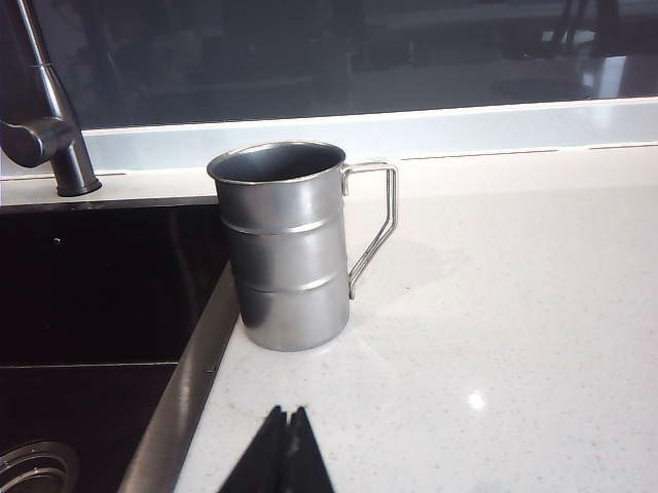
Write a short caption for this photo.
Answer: Metal mug beside a dark sink
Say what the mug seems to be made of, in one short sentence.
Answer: It seems to be made of metal.
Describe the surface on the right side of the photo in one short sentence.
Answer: It is a smooth white countertop with fine speckles.
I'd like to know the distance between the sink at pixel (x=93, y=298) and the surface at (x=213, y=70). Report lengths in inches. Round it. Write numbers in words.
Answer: Twelve inches.
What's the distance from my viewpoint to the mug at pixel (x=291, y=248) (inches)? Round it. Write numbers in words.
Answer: Ten inches.
